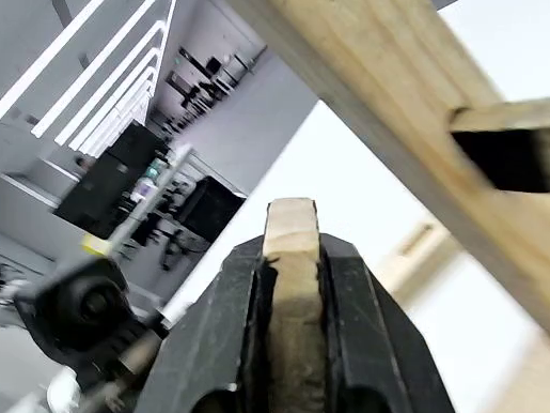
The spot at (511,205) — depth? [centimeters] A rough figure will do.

10 centimeters.

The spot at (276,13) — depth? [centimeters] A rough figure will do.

8 centimeters.

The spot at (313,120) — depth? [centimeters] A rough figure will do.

70 centimeters.

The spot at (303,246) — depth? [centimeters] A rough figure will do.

8 centimeters.

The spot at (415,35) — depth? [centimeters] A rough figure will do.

9 centimeters.

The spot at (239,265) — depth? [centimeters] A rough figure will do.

8 centimeters.

